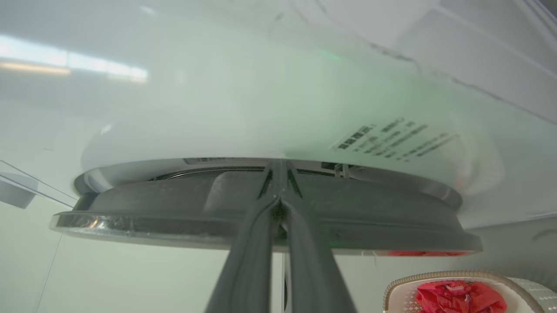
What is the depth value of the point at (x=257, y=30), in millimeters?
63
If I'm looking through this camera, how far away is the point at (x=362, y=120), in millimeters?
98
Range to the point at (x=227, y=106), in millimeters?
90
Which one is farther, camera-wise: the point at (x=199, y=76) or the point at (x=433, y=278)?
point at (x=433, y=278)
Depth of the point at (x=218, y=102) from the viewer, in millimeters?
89
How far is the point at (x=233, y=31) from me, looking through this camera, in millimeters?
63
